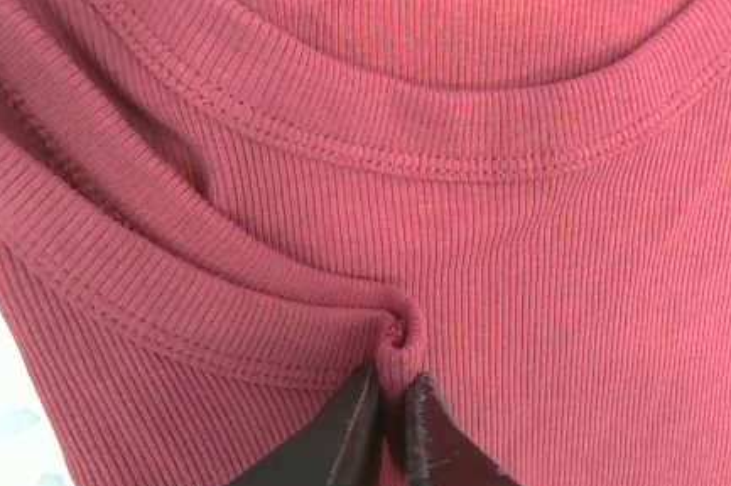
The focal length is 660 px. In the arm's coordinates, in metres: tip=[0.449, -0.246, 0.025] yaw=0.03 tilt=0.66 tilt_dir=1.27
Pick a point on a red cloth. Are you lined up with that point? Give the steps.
Red cloth: at (584, 142)
Where the gripper would land if it went straight down: (386, 370)
Gap right in the image ~ 0.047 m
Gap up in the image ~ 0.054 m
Image right, in the arm's axes = (cos(yaw), sin(yaw)) = (cos(0.03), sin(0.03)) = (1.000, 0.030)
Image up, in the arm's axes = (-sin(yaw), cos(yaw)) = (-0.030, 1.000)
Move = gap right * image right + gap up * image up = 0.047 * (1.000, 0.030) + 0.054 * (-0.030, 1.000) = (0.045, 0.055) m
Goal = tip + move = (0.449, -0.246) + (0.045, 0.055) = (0.494, -0.191) m
Length of the move = sqrt(0.045**2 + 0.055**2) = 0.071 m
Lined up (within 0.02 m)? 0.071 >= 0.02, so no
